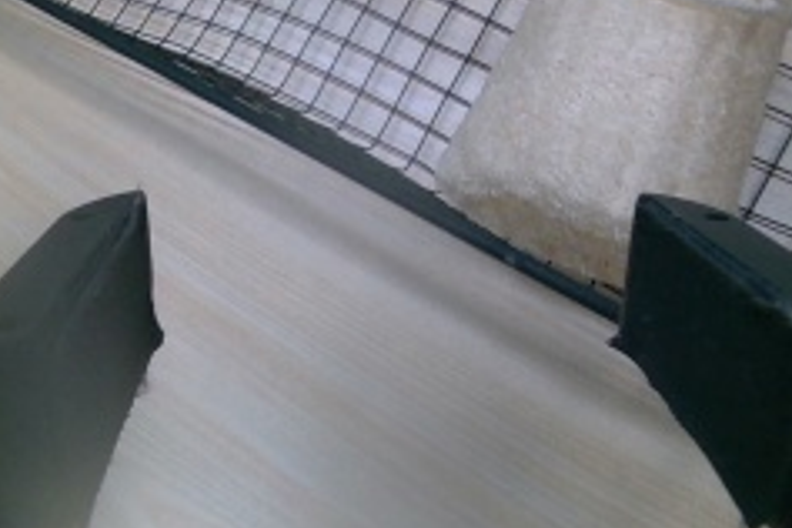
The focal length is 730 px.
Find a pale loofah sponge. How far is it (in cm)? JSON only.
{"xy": [616, 111], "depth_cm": 14.6}
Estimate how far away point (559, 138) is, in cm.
14.8
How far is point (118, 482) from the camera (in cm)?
24.5
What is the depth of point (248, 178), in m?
0.25
